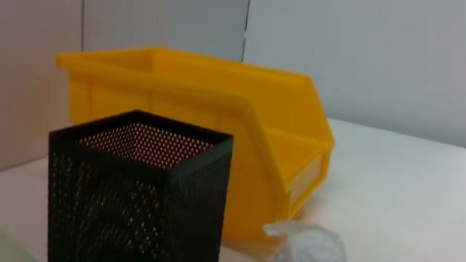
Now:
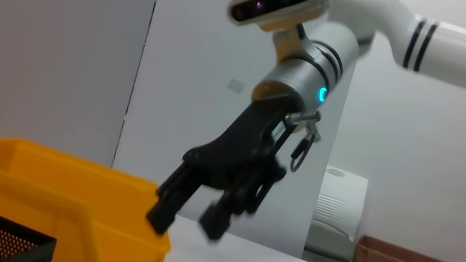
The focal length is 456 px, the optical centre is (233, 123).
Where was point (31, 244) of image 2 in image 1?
[205, 144]
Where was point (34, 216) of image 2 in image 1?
[195, 118]
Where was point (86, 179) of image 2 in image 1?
[231, 79]
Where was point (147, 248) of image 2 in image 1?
[309, 145]
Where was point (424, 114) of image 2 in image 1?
out of view
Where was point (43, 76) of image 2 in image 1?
out of view
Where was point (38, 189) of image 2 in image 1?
[194, 88]
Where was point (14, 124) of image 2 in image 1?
[145, 36]
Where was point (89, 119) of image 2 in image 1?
[213, 24]
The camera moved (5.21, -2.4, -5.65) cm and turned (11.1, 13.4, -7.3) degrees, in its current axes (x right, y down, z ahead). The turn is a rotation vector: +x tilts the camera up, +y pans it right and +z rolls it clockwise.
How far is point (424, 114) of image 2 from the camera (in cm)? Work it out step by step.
Match in image 1: out of view, so can't triangulate
Estimated depth ≈ 254.3 cm
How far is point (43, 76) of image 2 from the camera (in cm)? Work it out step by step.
Match in image 1: out of view, so can't triangulate
Estimated depth ≈ 63.7 cm
